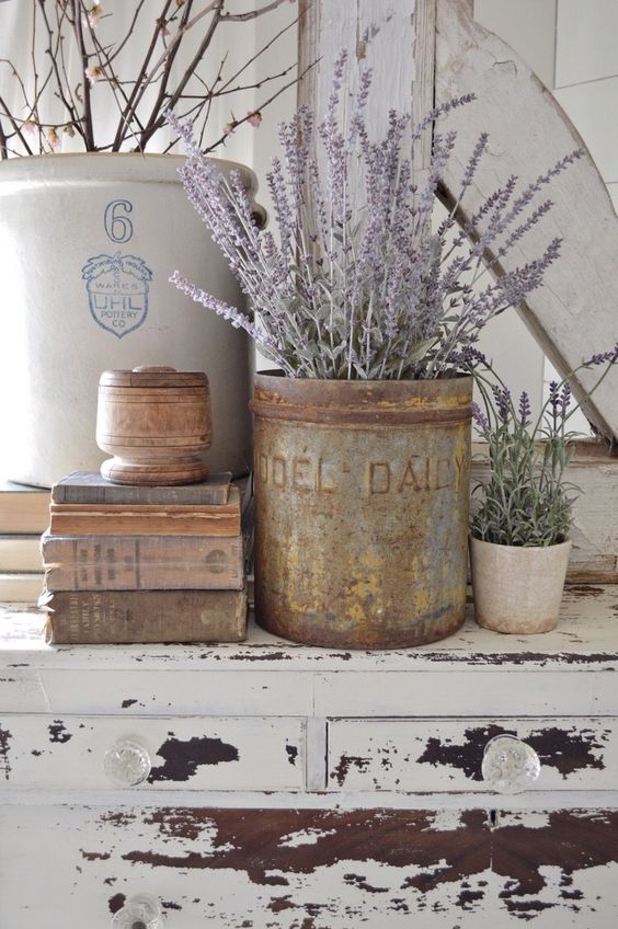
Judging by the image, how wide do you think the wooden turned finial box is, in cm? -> 10.3
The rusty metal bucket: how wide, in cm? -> 18.6
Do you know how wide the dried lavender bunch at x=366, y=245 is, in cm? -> 30.9
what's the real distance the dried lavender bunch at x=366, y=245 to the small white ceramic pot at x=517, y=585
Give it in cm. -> 34.1
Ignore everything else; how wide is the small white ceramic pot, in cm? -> 8.4
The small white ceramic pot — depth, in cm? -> 112.2
